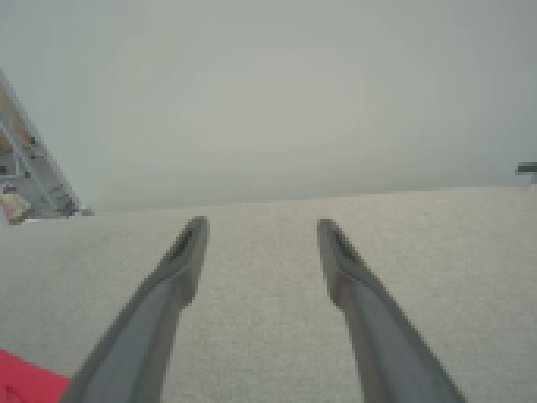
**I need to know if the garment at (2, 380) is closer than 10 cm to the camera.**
No

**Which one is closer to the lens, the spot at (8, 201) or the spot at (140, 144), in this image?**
The spot at (140, 144)

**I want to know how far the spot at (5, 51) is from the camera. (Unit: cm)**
57.4 cm

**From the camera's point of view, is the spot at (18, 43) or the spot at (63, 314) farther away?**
The spot at (18, 43)

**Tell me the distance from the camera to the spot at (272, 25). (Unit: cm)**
49.0 cm

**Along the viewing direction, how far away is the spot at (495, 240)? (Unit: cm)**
32.3 cm

